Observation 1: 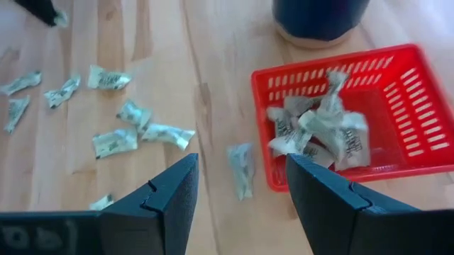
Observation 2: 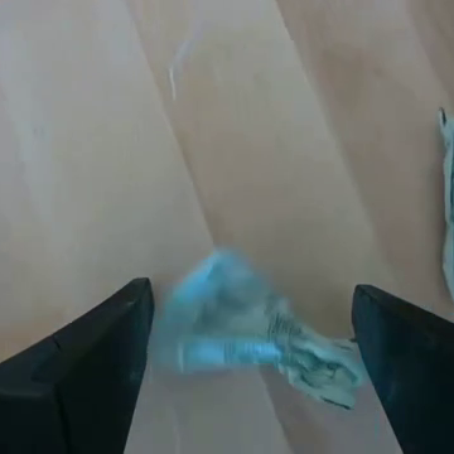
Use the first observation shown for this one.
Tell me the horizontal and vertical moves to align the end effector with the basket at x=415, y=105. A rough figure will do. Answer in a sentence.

Correction is 163 mm right and 0 mm up.

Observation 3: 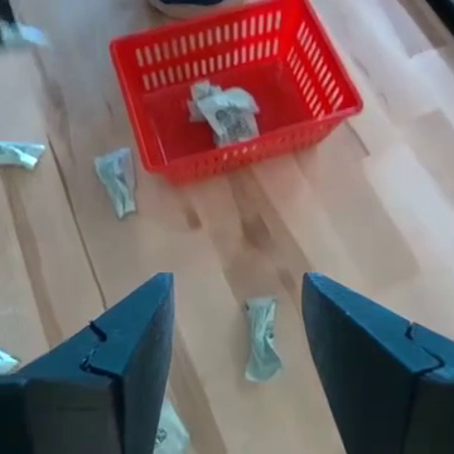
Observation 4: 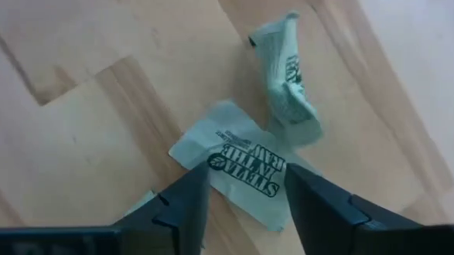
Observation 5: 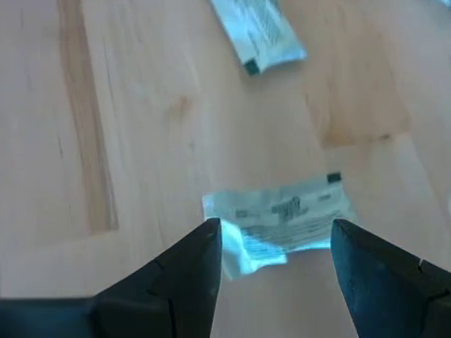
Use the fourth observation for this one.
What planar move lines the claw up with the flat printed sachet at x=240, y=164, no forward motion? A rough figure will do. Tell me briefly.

6 mm left and 7 mm up.

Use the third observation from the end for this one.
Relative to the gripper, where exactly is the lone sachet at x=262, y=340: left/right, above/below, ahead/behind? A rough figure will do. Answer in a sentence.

Move 26 mm right, 112 mm down and 134 mm forward.

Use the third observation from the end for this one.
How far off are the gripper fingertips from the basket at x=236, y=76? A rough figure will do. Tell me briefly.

roughly 278 mm

